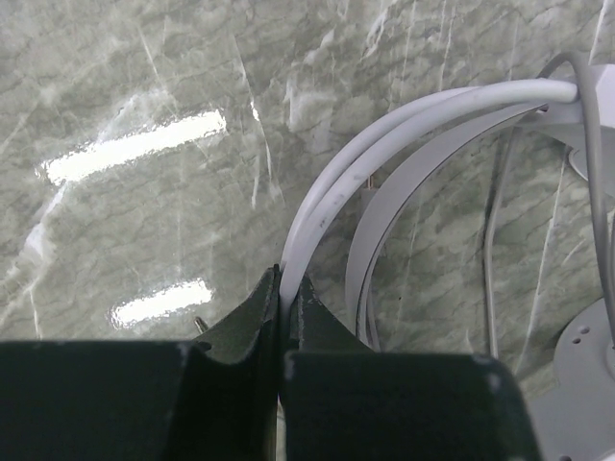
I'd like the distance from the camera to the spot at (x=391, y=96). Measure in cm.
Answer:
approximately 18 cm
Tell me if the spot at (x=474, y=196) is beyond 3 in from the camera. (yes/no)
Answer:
yes
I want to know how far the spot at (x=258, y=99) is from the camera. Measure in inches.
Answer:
approximately 7 in
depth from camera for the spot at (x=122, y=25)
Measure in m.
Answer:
approximately 0.16 m
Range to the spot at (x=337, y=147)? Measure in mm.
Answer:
approximately 179 mm
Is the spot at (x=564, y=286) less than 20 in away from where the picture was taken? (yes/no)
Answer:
yes
